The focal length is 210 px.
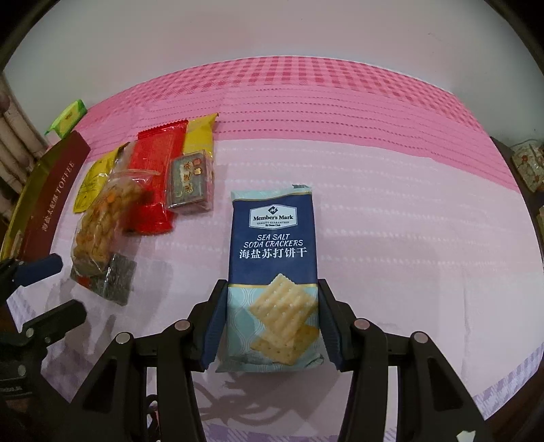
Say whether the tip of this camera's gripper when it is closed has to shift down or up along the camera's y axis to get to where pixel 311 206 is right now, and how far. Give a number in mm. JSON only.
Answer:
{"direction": "up", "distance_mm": 52}

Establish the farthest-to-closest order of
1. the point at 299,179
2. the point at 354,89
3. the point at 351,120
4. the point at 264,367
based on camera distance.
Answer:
the point at 354,89, the point at 351,120, the point at 299,179, the point at 264,367

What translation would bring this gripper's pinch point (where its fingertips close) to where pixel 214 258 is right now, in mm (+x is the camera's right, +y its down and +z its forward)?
(-40, -18, 11)

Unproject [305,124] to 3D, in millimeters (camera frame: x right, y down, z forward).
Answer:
(37, -113, 198)

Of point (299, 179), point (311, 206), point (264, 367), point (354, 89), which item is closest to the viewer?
point (264, 367)

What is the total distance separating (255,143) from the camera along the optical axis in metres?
0.188

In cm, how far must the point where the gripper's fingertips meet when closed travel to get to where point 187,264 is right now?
6.2

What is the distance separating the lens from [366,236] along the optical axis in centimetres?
13.8

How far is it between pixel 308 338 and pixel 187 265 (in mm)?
95

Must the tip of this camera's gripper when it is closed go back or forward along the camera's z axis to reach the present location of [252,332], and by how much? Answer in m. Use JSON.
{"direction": "back", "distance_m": 0.030}

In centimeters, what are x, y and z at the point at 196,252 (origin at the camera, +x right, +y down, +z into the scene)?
(-5.3, 1.5, 14.3)

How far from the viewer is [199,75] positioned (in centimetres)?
30.7

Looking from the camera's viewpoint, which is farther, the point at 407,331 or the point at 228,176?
the point at 228,176

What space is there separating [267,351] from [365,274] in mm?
79

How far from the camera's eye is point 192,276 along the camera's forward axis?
0.443ft

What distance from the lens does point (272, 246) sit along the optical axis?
0.394ft

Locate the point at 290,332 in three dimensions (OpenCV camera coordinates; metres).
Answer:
(0.010, 0.052, 0.098)

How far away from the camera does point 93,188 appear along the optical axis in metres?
0.167

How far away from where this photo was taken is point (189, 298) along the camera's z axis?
0.128 m

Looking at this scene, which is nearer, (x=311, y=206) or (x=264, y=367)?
(x=264, y=367)

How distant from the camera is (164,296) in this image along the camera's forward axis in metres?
0.130

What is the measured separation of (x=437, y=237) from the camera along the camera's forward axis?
132 millimetres

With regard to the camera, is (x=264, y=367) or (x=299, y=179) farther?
(x=299, y=179)

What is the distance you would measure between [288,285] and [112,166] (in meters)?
0.222

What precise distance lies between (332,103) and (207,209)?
197mm

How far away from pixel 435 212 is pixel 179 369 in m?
0.206

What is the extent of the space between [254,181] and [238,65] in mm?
314
